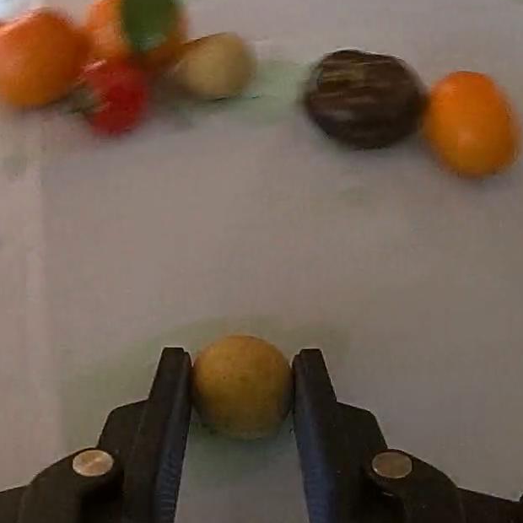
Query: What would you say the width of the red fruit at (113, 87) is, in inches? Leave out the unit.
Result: 1.0
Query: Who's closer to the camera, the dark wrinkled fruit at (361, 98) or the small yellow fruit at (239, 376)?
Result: small yellow fruit
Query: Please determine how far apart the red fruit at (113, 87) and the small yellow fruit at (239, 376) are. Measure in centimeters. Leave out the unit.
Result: 11.0
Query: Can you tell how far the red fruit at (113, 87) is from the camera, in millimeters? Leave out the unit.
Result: 170
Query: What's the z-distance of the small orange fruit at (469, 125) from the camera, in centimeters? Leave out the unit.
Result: 16.3
